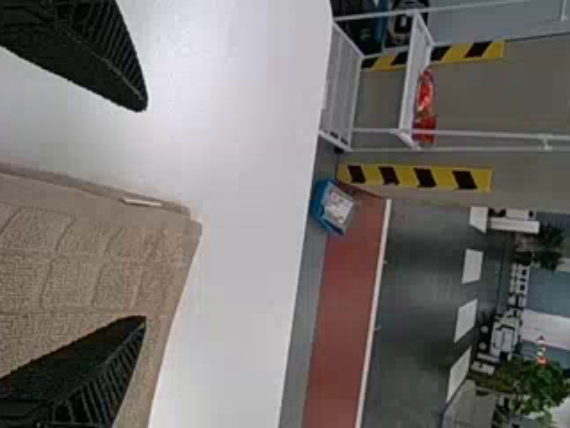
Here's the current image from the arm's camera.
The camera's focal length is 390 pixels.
Ranking pixel x=451, y=177 and pixel x=113, y=193 by depth, the farther comes out as pixel x=451, y=177.
Ranking pixel x=464, y=154 and pixel x=310, y=325 by depth, the farther comes out as pixel x=310, y=325.
Ranking pixel x=499, y=161 and pixel x=123, y=197 by depth, the farther comes out as pixel x=499, y=161.
Seen from the camera, pixel x=492, y=63 lies at a depth of 175 cm.
Pixel x=123, y=197 and pixel x=310, y=325 sit about 197 cm from each other.
